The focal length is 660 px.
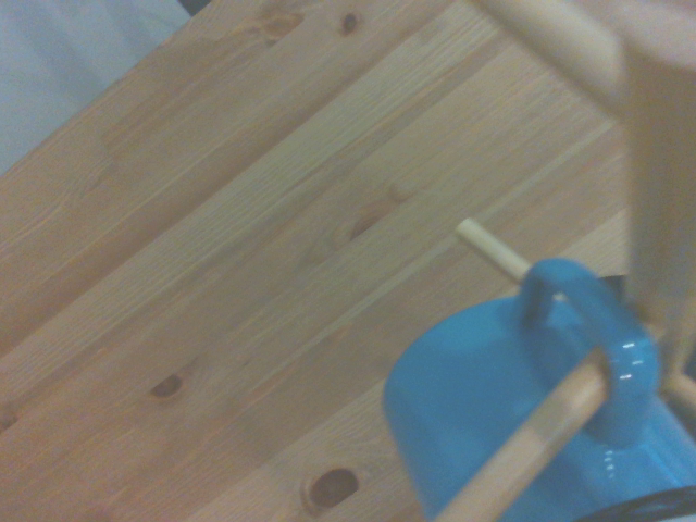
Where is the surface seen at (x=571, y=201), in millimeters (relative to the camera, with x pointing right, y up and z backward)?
(139, 41, -407)

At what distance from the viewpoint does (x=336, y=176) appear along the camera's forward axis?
0.474 metres

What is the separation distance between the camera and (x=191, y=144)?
53.2cm

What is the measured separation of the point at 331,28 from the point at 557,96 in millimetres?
188

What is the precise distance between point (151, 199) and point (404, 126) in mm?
210

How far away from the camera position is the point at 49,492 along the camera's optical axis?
0.470 meters

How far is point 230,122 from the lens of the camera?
0.526 meters

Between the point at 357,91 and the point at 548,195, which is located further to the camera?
the point at 357,91

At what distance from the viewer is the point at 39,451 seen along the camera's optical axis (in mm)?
484

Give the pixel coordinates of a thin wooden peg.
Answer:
(532, 446)

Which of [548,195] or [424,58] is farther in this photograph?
[424,58]

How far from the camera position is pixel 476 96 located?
0.455 metres

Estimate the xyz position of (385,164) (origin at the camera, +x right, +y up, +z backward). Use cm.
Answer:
(2.9, 7.3, -46.3)

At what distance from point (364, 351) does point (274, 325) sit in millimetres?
69

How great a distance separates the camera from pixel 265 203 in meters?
0.488

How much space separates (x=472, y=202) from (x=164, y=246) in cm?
23.6

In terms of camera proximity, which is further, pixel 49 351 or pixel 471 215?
pixel 49 351

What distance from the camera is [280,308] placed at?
0.455 metres
